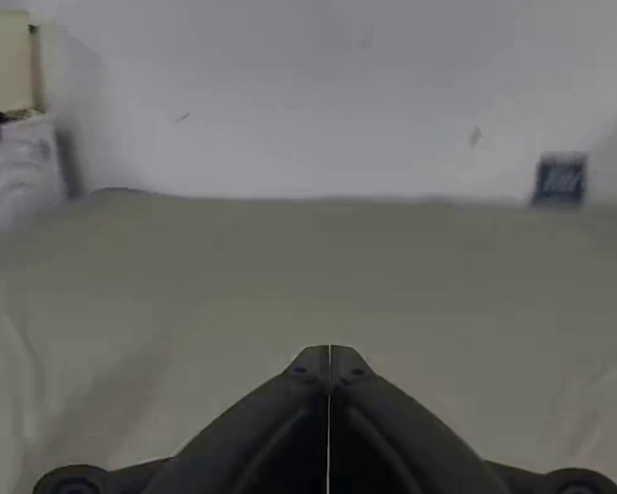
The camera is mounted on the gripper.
### How far is the spot at (127, 412) from me, looking through this camera (centimetres)? Format: JSON
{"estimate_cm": 39.8}

### How far is the spot at (464, 21) from me, looking through this camera (centimetres)? Format: JSON
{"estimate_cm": 84.0}

### How far is the spot at (142, 396) from me, looking through this camera (centimetres)? Format: JSON
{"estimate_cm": 42.4}

### How far is the spot at (336, 201) from me, looking through this camera (centimetres)? Format: JSON
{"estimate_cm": 111.0}

### How far is the spot at (114, 51) from me, looking through this camera (centimetres)? Format: JSON
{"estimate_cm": 113.2}

### How far is the spot at (362, 116) from me, looking through this camera (centimetres)? Format: JSON
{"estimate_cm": 104.0}

### Is the spot at (182, 377) less than 90 centimeters from the camera? Format: JSON
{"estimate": true}

